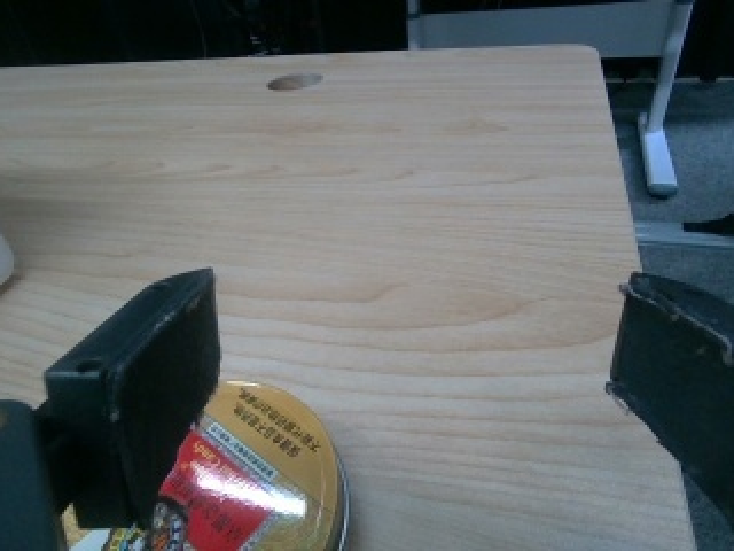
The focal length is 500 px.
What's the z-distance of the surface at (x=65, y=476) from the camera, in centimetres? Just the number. 6.3
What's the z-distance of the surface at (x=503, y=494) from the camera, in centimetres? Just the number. 13.2
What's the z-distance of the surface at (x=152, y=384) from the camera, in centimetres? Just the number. 7.2
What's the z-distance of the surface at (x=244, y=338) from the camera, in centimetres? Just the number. 18.9
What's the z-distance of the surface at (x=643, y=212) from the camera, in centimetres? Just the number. 119.6
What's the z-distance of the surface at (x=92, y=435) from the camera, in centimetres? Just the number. 6.4
